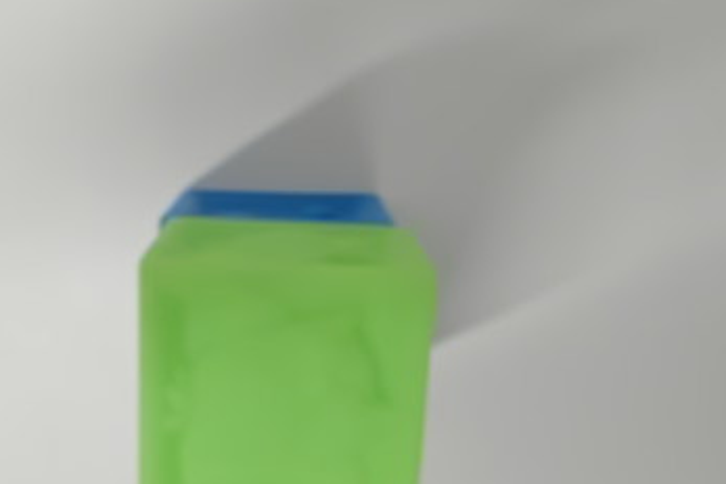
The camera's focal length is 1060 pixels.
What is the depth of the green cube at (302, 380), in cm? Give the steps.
True size ≈ 5.3 cm
Endpoints: (140, 373), (424, 386)
Size in pixels = √((424 - 140)² + (386 - 373)²) = 284 px
Depth = focal length · true size / size in pixels = 1060 · 5.3 / 284 = 19.8 cm
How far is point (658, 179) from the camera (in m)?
0.29
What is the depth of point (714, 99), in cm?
28.1
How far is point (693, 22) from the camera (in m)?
0.28
